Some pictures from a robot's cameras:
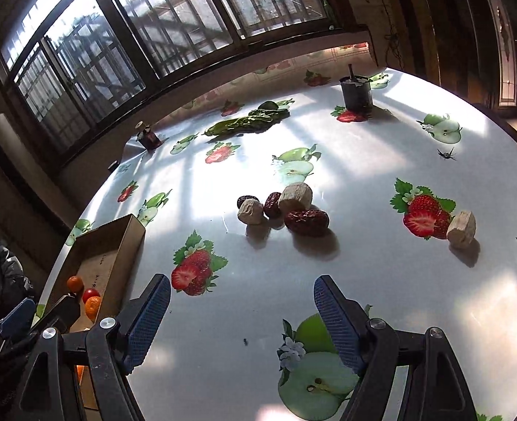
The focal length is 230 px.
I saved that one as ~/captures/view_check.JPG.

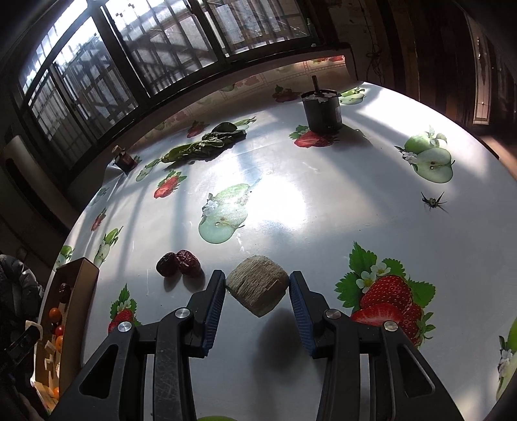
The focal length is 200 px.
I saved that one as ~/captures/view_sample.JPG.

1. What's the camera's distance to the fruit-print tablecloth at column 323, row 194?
194 mm.
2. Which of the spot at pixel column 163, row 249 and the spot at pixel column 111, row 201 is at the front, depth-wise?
The spot at pixel column 163, row 249.
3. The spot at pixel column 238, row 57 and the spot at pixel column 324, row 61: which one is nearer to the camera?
The spot at pixel column 324, row 61.
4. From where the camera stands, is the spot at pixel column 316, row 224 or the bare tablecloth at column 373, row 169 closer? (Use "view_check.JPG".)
The spot at pixel column 316, row 224.
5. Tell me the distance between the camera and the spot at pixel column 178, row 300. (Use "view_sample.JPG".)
172 mm.
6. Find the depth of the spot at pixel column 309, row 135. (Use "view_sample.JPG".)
281 mm.
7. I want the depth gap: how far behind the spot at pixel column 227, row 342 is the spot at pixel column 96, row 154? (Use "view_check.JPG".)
1203 mm.
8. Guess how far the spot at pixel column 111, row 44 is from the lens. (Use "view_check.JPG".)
963 mm.
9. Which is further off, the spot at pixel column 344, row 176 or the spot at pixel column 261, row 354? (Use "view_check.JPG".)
The spot at pixel column 344, row 176.
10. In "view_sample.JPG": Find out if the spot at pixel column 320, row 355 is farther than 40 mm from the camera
Yes.
